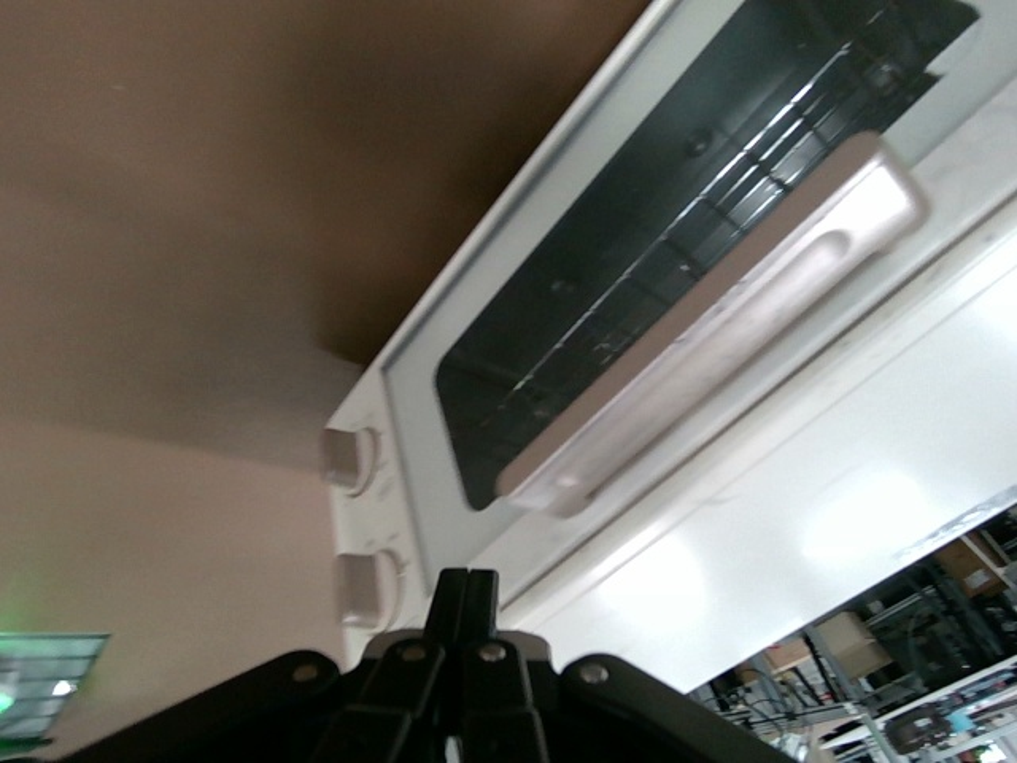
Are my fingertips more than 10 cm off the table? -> Yes.
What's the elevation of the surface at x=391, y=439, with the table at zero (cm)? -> 9.0 cm.
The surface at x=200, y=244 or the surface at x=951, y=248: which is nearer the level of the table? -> The surface at x=200, y=244.
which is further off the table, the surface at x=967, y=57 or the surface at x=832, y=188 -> The surface at x=832, y=188.
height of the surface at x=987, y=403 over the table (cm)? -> 21.2 cm.
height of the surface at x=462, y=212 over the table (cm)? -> 0.0 cm.
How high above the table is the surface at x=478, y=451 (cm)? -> 13.5 cm.
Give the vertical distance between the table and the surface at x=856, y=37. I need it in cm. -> 12.2 cm.
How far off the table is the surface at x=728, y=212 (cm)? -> 9.3 cm.
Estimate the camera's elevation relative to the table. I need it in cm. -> 28.4 cm.
